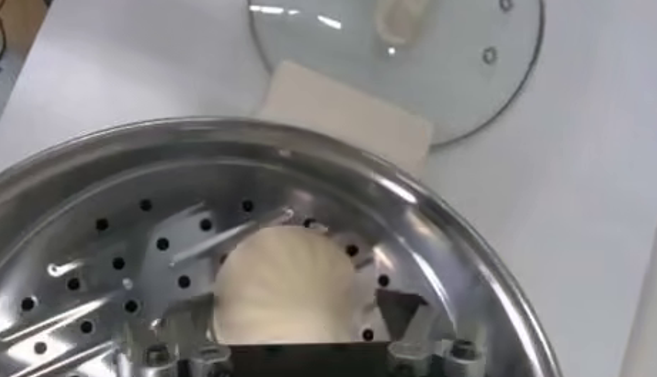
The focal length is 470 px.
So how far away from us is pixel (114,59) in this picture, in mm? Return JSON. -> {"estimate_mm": 392}
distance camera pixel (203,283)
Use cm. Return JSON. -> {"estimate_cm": 25.5}
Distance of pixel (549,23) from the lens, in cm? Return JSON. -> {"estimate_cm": 47.8}
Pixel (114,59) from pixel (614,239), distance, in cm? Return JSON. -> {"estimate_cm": 48.6}
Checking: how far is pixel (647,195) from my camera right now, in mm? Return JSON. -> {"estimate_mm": 476}
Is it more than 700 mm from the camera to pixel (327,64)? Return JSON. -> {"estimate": false}
